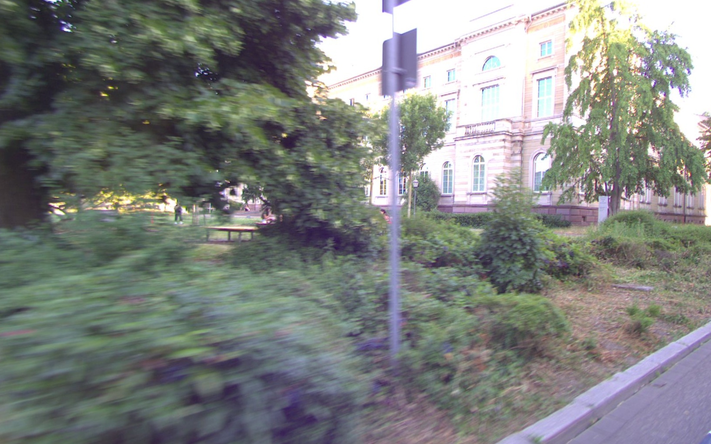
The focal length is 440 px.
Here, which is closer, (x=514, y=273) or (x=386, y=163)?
(x=514, y=273)

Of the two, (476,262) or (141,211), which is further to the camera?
(476,262)

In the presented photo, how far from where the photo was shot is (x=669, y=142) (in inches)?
968

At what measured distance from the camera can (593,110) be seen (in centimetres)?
2730

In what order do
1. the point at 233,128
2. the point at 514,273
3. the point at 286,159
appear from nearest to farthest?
1. the point at 233,128
2. the point at 286,159
3. the point at 514,273

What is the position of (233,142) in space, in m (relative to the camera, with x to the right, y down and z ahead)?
(-1.56, -0.98, 5.69)

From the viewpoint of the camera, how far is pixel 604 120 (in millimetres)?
26698

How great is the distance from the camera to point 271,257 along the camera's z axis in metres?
5.90

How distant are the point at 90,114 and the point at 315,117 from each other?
2857 mm

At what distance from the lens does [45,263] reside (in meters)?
3.60

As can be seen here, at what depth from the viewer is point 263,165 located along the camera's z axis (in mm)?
5913

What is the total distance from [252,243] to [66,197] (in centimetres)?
219

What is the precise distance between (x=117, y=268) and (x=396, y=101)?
2.60 meters

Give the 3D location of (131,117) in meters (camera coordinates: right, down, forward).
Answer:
(-2.32, -1.05, 4.62)

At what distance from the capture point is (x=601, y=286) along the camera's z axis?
778cm

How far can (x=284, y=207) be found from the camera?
6.00 m

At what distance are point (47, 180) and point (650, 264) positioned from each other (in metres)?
11.5

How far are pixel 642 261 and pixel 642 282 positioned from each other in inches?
106

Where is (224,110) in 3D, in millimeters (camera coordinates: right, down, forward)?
(-1391, -1143, 4698)

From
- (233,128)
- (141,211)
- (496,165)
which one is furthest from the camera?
(496,165)

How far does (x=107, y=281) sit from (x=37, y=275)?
53cm

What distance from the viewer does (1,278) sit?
133 inches
